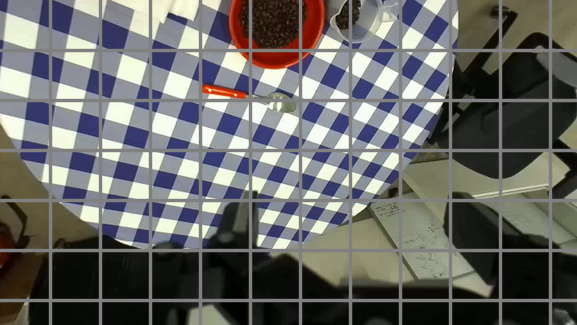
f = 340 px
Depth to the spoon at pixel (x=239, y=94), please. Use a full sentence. The range from the camera to the spoon at pixel (x=239, y=94) is 667 mm.
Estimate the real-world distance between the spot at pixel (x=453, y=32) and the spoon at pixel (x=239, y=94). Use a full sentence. The distance of the spot at pixel (x=453, y=32) from the spoon at pixel (x=239, y=94) is about 469 mm.
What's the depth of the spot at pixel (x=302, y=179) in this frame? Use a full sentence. The spot at pixel (x=302, y=179) lies at roughly 849 mm from the camera.
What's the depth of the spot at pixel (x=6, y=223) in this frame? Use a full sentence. The camera is separated from the spot at pixel (x=6, y=223) by 1504 mm.
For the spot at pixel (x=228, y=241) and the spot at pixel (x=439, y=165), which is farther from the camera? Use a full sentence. Comparing the spot at pixel (x=439, y=165) and the spot at pixel (x=228, y=241), the more distant object is the spot at pixel (x=439, y=165).
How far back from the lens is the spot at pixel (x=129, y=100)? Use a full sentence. The distance between the lens and the spot at pixel (x=129, y=100) is 626 mm.
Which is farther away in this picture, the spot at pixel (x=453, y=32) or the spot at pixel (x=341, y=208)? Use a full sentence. Between the spot at pixel (x=453, y=32) and the spot at pixel (x=341, y=208), the greater distance from the camera belongs to the spot at pixel (x=341, y=208).
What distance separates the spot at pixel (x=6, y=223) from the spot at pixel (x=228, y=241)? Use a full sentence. Measured point to point, the spot at pixel (x=6, y=223) and the spot at pixel (x=228, y=241) are 1870 mm apart.
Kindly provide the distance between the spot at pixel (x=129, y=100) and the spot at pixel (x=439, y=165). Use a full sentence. distance from the spot at pixel (x=129, y=100) to the spot at pixel (x=439, y=165) is roughly 2126 mm
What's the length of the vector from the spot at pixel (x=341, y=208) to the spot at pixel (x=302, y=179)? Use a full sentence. The distance separating the spot at pixel (x=341, y=208) and the spot at pixel (x=302, y=179) is roughly 171 mm.
